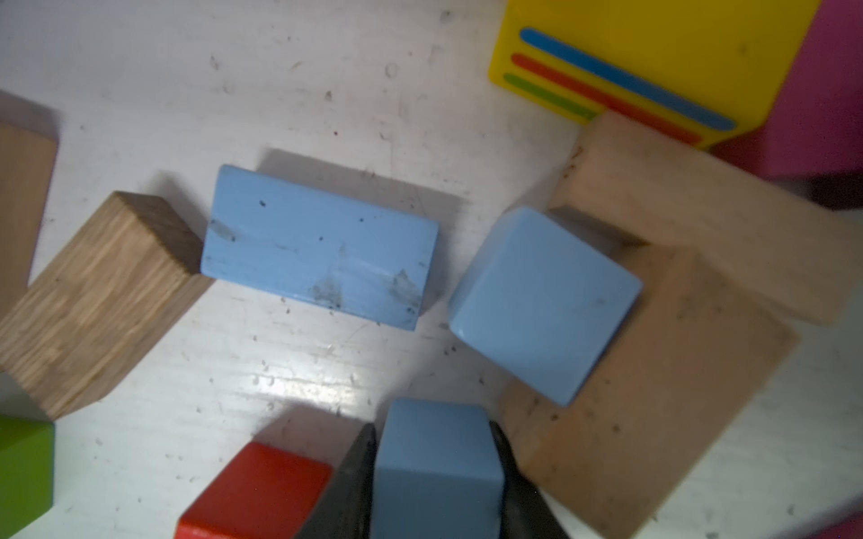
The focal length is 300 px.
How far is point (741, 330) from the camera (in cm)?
6.3
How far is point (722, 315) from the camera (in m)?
0.06
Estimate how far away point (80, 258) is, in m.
0.08
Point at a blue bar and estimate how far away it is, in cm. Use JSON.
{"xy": [318, 247], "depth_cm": 8.0}
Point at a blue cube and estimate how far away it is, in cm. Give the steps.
Position in the image: (544, 302)
Edge pixels: (498, 365), (580, 239)
Apparent span = √((580 − 498)² + (365 − 239)²) = 150 px
True span ≈ 3.0 cm
Depth = focal length × true span ÷ apparent span = 300 × 3.0 ÷ 150 = 6.0 cm
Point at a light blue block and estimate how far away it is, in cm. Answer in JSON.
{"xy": [439, 484], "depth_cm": 6.7}
